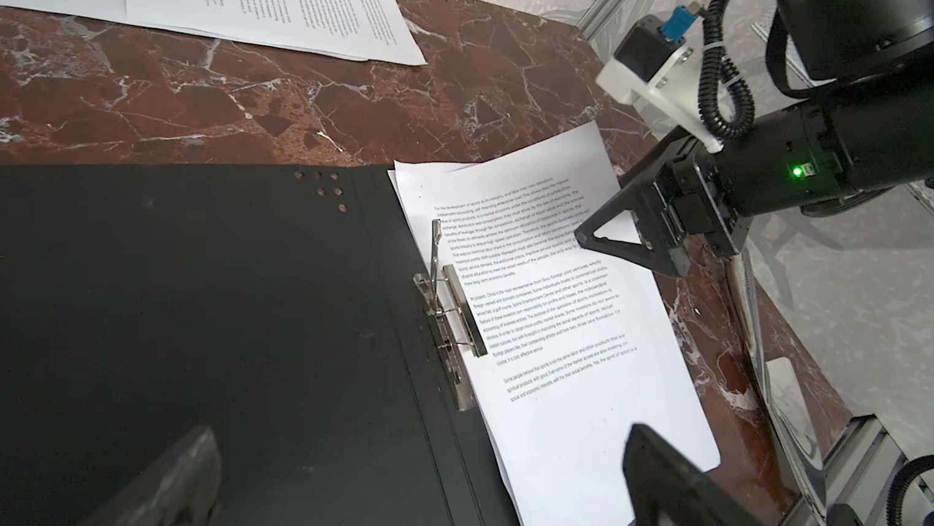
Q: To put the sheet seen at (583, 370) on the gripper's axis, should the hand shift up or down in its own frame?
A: To aim directly at the sheet seen at (583, 370), the end effector must shift, in its own frame, down.
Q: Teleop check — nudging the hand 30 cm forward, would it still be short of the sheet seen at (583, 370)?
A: No
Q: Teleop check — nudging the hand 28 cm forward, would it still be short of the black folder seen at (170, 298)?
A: No
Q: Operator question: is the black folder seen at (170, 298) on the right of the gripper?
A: No
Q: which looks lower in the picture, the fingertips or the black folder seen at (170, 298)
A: In the picture, the fingertips appear lower than the black folder seen at (170, 298).
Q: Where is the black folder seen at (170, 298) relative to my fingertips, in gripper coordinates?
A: Move the gripper 14.7 cm left, 6.6 cm down and 14.1 cm forward.
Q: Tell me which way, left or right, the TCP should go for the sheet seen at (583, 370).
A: Confirmed: right.
